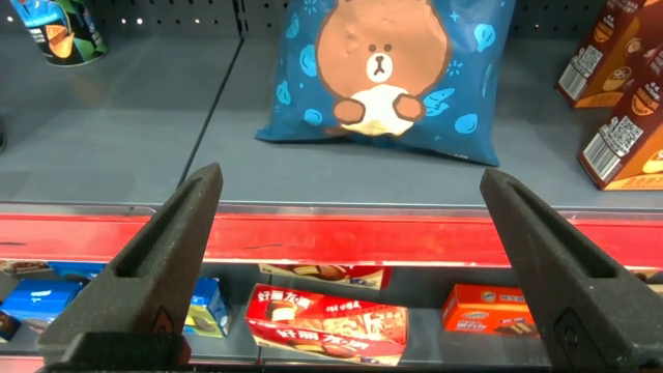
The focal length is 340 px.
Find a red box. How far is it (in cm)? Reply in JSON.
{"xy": [326, 316], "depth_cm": 53.1}
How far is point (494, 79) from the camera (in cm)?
24.8
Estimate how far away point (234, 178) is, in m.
0.289
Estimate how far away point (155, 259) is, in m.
0.080
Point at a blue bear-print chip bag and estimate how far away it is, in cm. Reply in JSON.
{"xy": [383, 73], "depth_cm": 23.6}
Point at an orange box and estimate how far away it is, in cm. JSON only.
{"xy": [487, 309], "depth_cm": 58.1}
